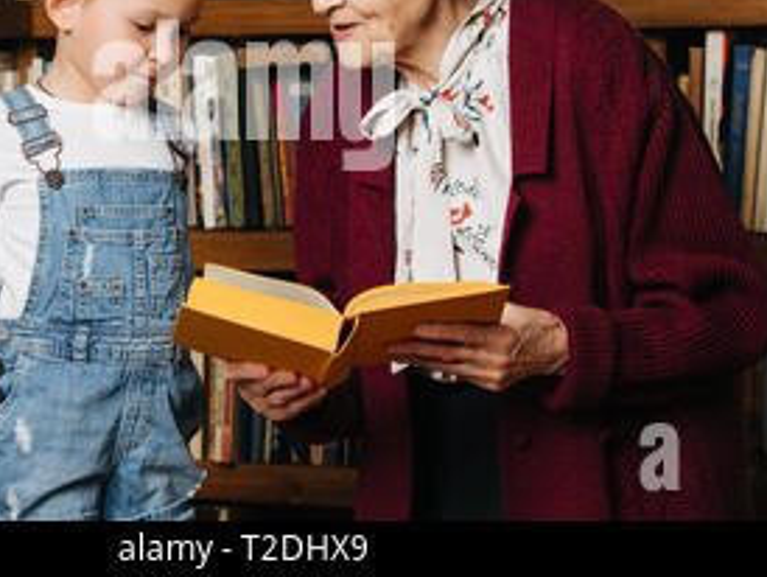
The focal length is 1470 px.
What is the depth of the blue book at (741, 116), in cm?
230.3
